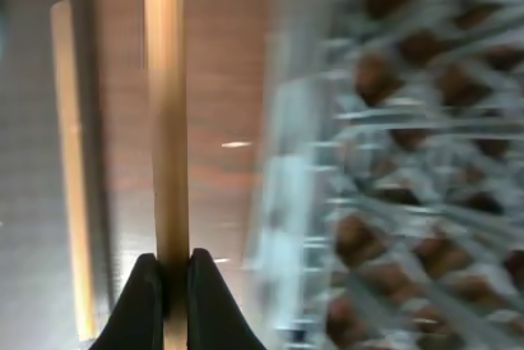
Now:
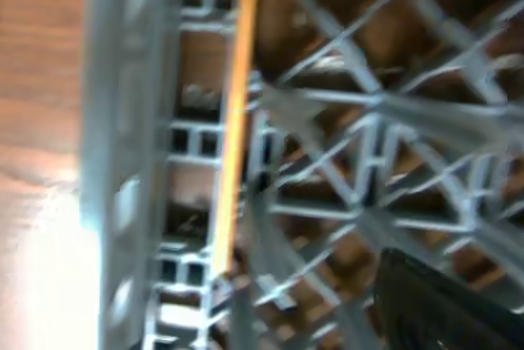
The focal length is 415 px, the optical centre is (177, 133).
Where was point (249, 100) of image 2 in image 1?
[353, 124]
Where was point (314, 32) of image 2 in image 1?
[394, 79]
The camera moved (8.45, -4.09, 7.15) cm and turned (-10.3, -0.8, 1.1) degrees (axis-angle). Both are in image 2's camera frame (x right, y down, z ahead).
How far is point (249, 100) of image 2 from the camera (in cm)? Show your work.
Same point in image 1: (353, 124)
Lens distortion: small
Without the rotation = (353, 124) rotated by (10.3, 0.8, -1.1) degrees = (363, 44)
Shift in x = 363 - 249 = 114 px
Pixels from centre = 363 - 177 = 186 px
Depth = (focal length * move right - pixels from centre * move ahead) / shift = (415 * 8.45 - 186 * 7.15) / 114 = (3506.75 - 1329.9) / 114 = 2176.85 / 114 = 19.1 cm
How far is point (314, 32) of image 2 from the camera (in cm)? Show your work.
Same point in image 1: (394, 79)
Lens distortion: small
Without the rotation = (394, 79) rotated by (10.3, 0.8, -1.1) degrees = (409, -5)
Shift in x = 409 - 314 = 95 px
Pixels from centre = 409 - 177 = 232 px
Depth = (focal length * move right - pixels from centre * move ahead) / shift = (415 * 8.45 - 232 * 7.15) / 95 = (3506.75 - 1658.8) / 95 = 1847.95 / 95 = 19.5 cm
